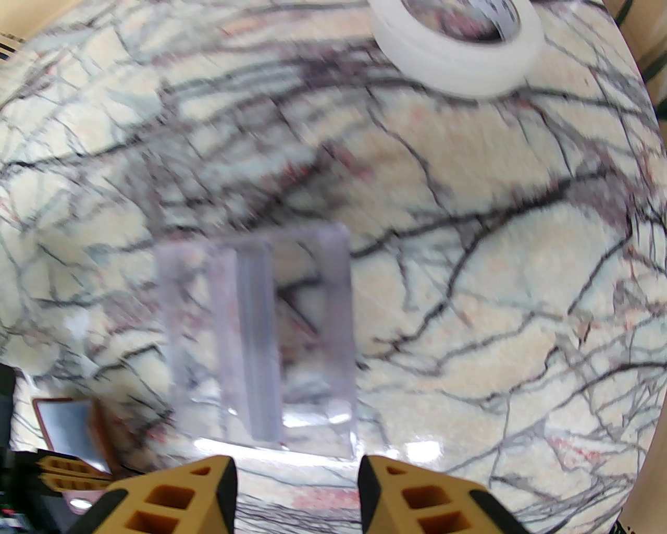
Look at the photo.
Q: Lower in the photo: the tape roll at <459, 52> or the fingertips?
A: In the photo, the fingertips appear lower than the tape roll at <459, 52>.
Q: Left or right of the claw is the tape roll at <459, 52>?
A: Right, as far as I can tell.
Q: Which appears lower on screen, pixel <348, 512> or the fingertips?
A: In the frame, pixel <348, 512> appears lower than the fingertips.
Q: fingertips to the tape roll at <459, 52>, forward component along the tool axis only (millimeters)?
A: Around 128 millimeters to go.
